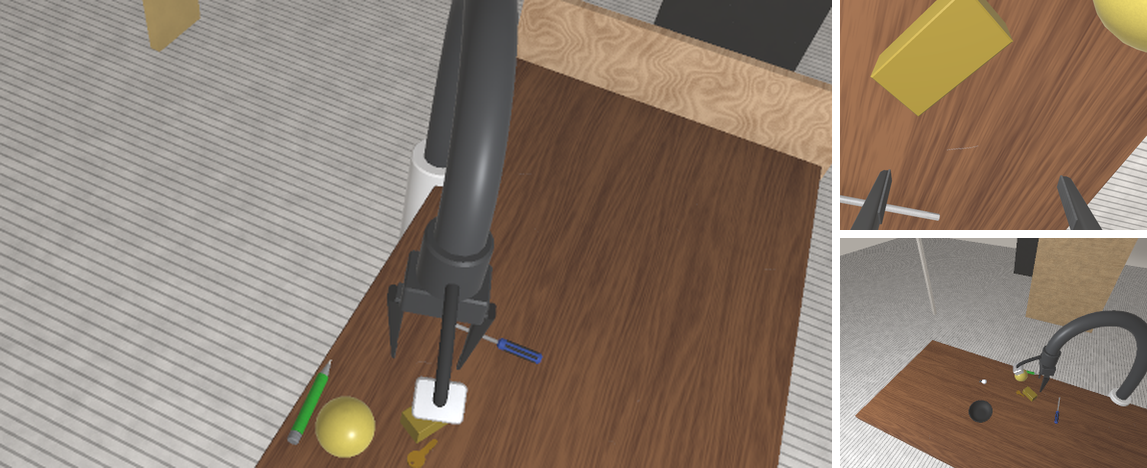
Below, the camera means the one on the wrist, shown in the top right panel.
Query: In the direction the gripper is pointing, how far off is the box (centimeters)? Just the number.
Result: 4.1
Query: Which way is the box from the gripper, left or right?
Result: left
